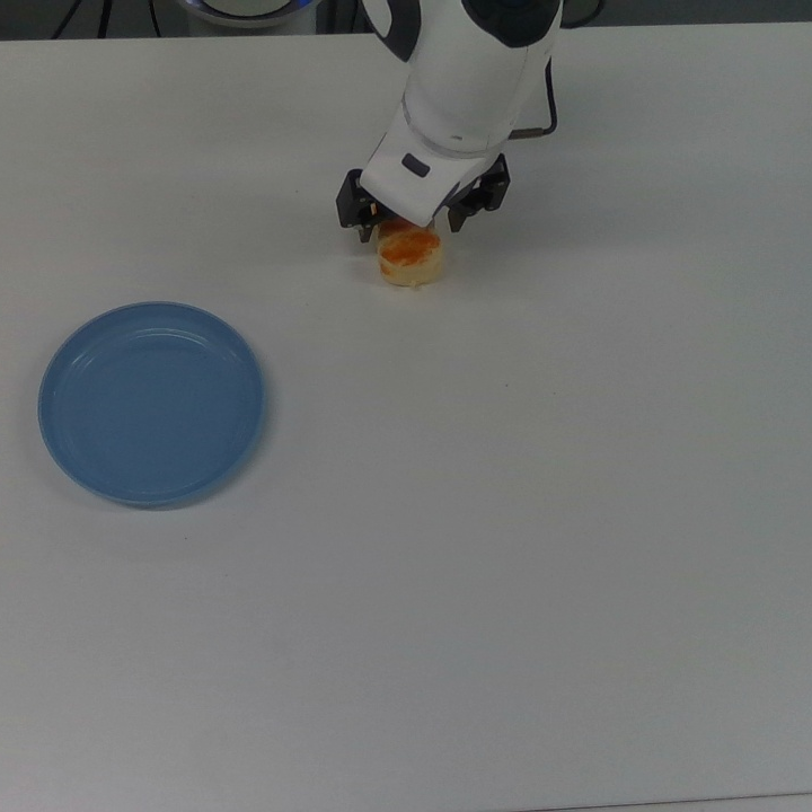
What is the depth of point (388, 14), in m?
0.695
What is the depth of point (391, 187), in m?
0.755
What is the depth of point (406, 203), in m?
0.755
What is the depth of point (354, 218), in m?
0.892
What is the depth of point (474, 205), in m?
0.919
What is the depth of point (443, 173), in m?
0.752
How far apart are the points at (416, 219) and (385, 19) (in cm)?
14.3
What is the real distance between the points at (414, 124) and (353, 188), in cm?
12.6
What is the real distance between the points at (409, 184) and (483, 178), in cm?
14.9
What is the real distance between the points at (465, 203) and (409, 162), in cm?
15.8
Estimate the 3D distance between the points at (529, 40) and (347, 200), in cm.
27.2
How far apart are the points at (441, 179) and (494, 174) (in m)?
0.141
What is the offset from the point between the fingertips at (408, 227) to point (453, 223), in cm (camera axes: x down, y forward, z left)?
-0.3, 0.1, -4.3
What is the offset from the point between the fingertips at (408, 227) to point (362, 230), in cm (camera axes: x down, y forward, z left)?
0.8, -2.7, 4.5
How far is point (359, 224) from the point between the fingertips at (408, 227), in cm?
6.6
